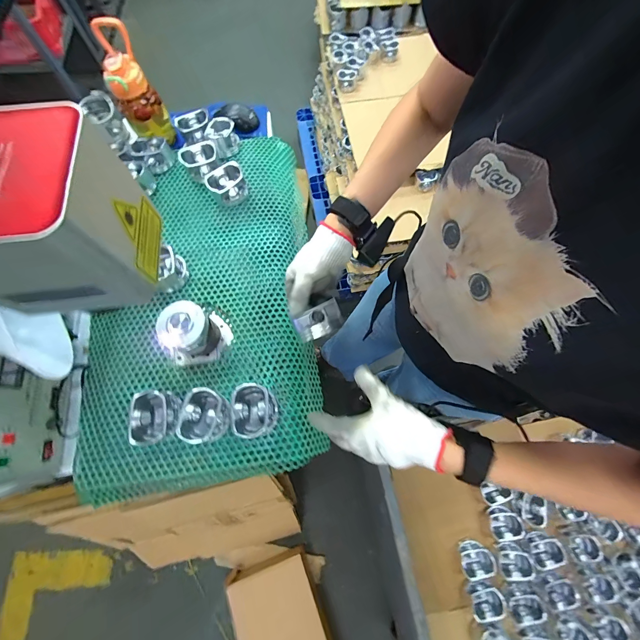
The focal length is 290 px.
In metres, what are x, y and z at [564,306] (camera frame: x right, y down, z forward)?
(0.143, -0.008, 0.171)

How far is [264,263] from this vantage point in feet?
1.83

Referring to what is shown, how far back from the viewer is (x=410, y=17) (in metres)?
1.57

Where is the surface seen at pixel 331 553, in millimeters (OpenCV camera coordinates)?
(37, 793, 991)

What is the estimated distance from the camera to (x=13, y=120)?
0.18 meters

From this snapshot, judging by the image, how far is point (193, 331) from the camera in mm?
446

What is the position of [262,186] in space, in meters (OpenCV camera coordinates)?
(-0.124, -0.288, 0.631)

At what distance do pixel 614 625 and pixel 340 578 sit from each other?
2.244ft

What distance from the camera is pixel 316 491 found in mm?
1086

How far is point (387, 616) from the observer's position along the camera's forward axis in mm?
897

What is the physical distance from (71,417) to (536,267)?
0.68 m

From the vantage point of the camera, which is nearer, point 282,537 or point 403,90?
point 282,537

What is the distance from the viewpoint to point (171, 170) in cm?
65.0

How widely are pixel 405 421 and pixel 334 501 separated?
0.93 meters

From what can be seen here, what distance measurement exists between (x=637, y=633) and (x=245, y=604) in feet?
3.15

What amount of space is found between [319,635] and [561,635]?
0.63 meters

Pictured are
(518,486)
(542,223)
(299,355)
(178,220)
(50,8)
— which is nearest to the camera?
(542,223)

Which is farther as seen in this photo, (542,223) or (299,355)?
(299,355)

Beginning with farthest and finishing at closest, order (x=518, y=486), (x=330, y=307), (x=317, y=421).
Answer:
(x=330, y=307) > (x=317, y=421) > (x=518, y=486)

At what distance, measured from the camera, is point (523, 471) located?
11.52 inches

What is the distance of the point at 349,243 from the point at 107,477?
1.651 ft

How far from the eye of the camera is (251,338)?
1.674 feet
